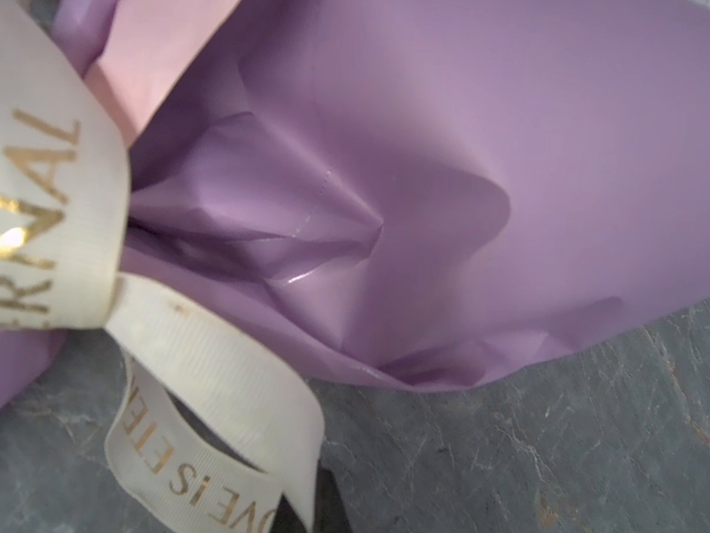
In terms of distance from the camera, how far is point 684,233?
0.09 m

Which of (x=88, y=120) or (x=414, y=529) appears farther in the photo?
(x=414, y=529)

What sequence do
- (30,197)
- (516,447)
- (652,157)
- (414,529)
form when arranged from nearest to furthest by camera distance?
1. (30,197)
2. (652,157)
3. (414,529)
4. (516,447)

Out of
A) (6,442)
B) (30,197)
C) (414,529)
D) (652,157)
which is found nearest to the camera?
(30,197)

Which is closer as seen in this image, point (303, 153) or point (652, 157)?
point (652, 157)

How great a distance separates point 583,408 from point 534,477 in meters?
0.05

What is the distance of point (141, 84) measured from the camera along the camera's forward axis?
0.257ft

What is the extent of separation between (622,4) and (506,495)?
0.20 m

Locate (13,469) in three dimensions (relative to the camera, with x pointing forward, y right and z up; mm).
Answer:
(109, -105, -59)

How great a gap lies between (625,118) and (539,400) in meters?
0.18

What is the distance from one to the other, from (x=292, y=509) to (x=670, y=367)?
318 millimetres

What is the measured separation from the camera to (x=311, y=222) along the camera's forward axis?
0.11 meters

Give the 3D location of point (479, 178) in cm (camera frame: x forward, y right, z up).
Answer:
(9.0, 2.6, 1.8)

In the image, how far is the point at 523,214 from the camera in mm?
88

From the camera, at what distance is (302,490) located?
0.07 meters

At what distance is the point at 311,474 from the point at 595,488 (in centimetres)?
23.6

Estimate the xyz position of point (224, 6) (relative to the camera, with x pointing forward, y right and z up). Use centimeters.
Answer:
(7.7, -2.7, 4.9)

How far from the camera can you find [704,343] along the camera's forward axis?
0.33 metres

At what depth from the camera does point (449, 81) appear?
9.0 cm

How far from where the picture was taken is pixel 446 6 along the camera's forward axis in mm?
88

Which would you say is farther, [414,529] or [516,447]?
[516,447]

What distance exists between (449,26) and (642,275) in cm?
6.3

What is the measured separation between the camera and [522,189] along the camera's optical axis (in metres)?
0.09
